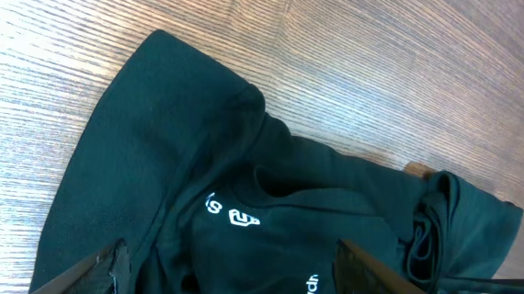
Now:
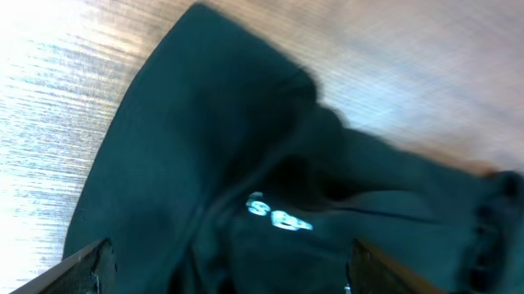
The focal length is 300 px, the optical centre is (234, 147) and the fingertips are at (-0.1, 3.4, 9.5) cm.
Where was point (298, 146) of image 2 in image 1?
[247, 152]
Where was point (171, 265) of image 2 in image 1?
[138, 264]
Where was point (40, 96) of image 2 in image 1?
[16, 112]
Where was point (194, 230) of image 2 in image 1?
[158, 230]
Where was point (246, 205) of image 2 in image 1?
[205, 205]
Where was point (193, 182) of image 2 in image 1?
[156, 187]
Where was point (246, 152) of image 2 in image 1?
[203, 159]
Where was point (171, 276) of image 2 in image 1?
[138, 274]
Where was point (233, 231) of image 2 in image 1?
[194, 229]
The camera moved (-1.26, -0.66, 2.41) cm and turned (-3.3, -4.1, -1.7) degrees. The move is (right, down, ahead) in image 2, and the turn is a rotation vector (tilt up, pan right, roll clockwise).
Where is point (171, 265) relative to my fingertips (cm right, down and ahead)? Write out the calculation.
Same point in image 1: (138, 264)
Lens distortion: small
Corrected for the turn = (138, 264) rotated by (3.3, 4.1, 1.7) degrees = (160, 240)
Parallax in y = 240 - 265 = -25 px
Pixels from centre = 240 - 147 = 93 px
Depth = (focal length * move down - pixels from centre * move ahead) / parallax = (300 * (-0.66) - 93 * 2.41) / (-25) = (-198 - 224.13) / (-25) = -422.13 / (-25) = 16.9 cm
Right of the camera = (x - centre x) * depth / focal length = (171 - 234) * 16.9 / 300 = -3.5 cm
Down from the camera = (y - centre y) * depth / focal length = (265 - 147) * 16.9 / 300 = 6.6 cm
From the fingertips = (right, down, depth) - fingertips = (-3.5, 6.6, 16.9) - (-0.1, 3.4, 9.5) = (-3.4, 3.2, 7.4) cm
Between the fingers? no
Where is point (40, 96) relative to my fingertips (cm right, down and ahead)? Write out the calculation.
Same point in image 1: (16, 112)
Lens distortion: small
Corrected for the turn = (16, 112) rotated by (3.3, 4.1, 1.7) degrees = (47, 91)
Parallax in x = 47 - 40 = 7 px, too small to triangulate
Estimated depth ~ 13.5 cm
Right of the camera = (x - centre x) * depth / focal length = (40 - 234) * 13.5 / 300 = -8.7 cm
Down from the camera = (y - centre y) * depth / focal length = (96 - 147) * 13.5 / 300 = -2.3 cm
From the fingertips = (right, down, depth) - fingertips = (-8.7, -2.3, 13.5) - (-0.1, 3.4, 9.5) = (-8.6, -5.7, 4.0) cm
Between the fingers? no
